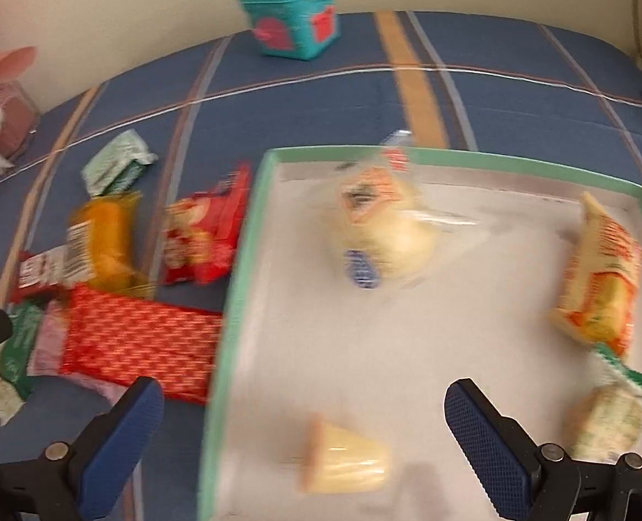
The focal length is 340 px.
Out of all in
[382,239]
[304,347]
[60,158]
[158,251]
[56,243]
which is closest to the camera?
[382,239]

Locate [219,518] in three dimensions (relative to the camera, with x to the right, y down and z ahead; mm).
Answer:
(-52, 138, 137)

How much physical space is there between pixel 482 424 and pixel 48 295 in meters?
0.308

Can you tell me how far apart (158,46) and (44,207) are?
0.293m

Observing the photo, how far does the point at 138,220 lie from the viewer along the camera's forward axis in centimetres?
24.8

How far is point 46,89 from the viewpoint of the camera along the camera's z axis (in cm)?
39.8

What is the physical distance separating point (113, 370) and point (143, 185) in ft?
0.550

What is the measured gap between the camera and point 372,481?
131 millimetres

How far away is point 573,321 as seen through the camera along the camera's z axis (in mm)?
140

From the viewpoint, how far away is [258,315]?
0.196 metres

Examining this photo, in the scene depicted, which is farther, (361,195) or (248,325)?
(248,325)

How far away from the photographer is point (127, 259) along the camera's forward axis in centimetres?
20.5

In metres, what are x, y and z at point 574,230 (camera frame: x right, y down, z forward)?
(0.179, -0.024, 0.190)

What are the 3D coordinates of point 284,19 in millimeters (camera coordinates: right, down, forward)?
(-31, -233, 265)

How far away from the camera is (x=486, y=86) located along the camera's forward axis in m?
0.255

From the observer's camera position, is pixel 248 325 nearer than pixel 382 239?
No

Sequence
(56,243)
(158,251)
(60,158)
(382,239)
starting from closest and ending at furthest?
(382,239) < (158,251) < (56,243) < (60,158)

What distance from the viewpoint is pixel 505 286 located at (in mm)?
182

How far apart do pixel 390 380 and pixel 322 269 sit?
7.6 cm

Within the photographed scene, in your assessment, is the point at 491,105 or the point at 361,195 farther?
the point at 491,105

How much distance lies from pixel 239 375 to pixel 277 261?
2.87 inches

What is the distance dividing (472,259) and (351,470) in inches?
5.38

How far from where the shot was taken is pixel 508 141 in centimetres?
22.7
